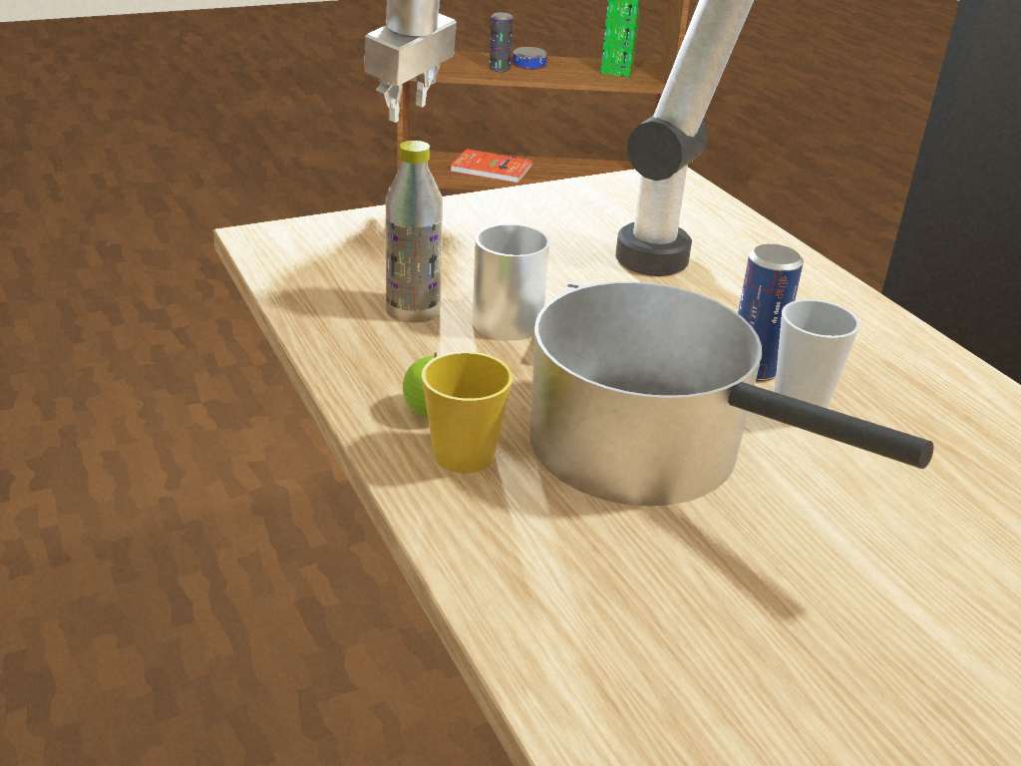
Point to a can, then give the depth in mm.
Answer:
[769,297], 1091 mm

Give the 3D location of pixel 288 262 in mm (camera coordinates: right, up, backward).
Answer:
(-261, 141, -1311)

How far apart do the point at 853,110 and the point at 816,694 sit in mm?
4050

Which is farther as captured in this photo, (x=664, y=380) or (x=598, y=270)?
(x=598, y=270)

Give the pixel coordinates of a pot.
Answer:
(663, 430)

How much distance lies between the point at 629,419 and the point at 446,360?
181 mm

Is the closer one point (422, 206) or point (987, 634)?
point (987, 634)

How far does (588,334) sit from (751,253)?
0.590 feet

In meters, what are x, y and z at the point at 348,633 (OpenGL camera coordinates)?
(-0.281, -0.434, -1.930)

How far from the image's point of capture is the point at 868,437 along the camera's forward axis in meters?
0.838

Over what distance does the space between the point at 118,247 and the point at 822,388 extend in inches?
98.37

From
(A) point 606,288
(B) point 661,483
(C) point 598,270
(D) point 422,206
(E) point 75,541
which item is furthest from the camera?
(E) point 75,541

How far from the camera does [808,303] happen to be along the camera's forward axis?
1.079 metres

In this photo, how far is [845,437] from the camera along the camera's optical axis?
85.3 cm

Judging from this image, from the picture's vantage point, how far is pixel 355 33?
496.8 centimetres

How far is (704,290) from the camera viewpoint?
130.9 centimetres

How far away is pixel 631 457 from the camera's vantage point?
0.937 meters

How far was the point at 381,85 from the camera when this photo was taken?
139.3 cm

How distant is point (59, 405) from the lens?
245.4cm
